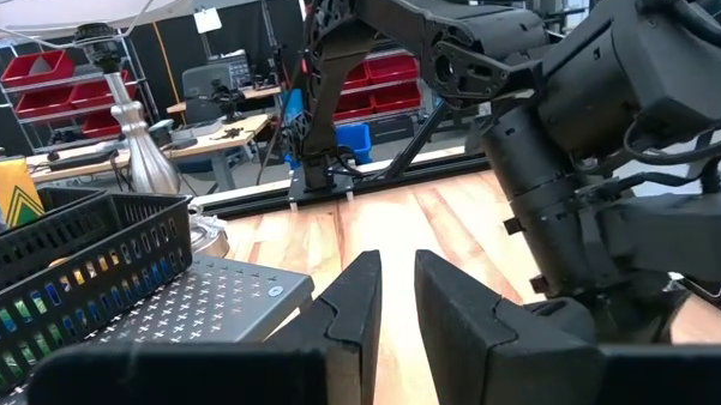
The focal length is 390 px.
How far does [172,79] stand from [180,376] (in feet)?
15.122

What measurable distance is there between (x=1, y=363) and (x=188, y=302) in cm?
9.2

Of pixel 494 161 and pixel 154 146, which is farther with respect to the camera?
pixel 154 146

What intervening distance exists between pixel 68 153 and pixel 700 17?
9.416ft

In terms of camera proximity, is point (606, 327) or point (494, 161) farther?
point (494, 161)

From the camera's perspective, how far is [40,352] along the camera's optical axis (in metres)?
0.211

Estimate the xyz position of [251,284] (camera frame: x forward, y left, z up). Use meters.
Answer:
(0.261, 0.073, -0.055)

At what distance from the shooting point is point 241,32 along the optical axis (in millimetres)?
4297

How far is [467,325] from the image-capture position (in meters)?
0.066

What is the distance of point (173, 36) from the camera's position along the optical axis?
4.002m

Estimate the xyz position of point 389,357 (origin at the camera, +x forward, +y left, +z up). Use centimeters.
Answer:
(36.1, -2.7, -14.5)

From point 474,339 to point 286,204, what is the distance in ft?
2.326

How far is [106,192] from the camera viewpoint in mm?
330

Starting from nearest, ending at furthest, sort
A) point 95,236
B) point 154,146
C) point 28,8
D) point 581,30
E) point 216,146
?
point 581,30, point 95,236, point 28,8, point 154,146, point 216,146

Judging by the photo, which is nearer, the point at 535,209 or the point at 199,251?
the point at 535,209

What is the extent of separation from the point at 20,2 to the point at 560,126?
0.558 meters

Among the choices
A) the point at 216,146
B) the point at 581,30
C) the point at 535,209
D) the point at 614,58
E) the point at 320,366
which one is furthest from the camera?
the point at 216,146

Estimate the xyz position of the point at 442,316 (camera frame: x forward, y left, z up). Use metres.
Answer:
(0.079, -0.017, -0.023)

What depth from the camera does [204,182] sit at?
107.01 inches

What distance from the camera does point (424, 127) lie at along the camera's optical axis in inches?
28.74

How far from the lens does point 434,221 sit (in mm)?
595

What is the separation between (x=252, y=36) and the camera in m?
4.311

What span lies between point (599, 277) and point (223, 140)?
1.970 m
